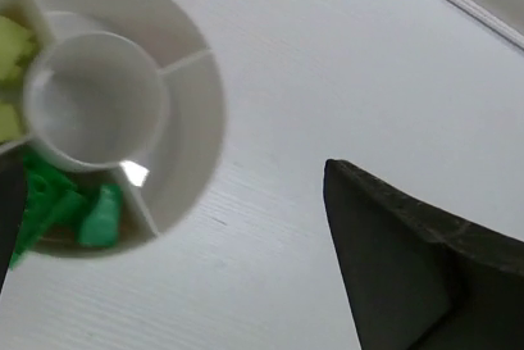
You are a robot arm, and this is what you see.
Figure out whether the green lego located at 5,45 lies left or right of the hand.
left
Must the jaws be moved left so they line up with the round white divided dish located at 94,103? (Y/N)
Y
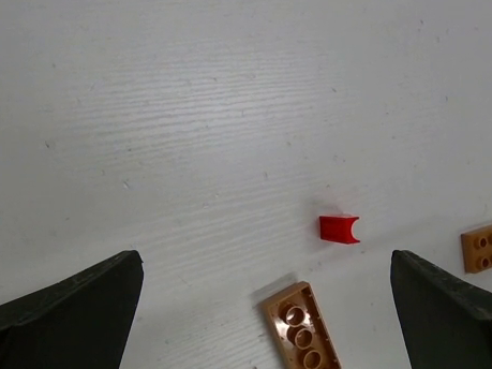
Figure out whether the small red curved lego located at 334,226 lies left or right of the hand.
right
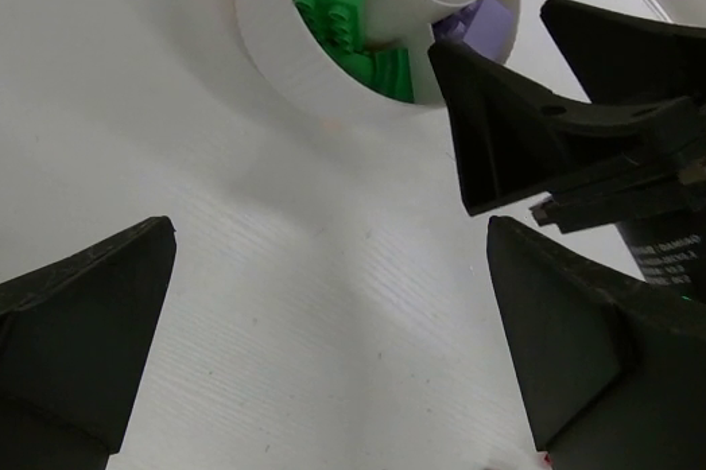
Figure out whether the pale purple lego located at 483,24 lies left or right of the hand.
right
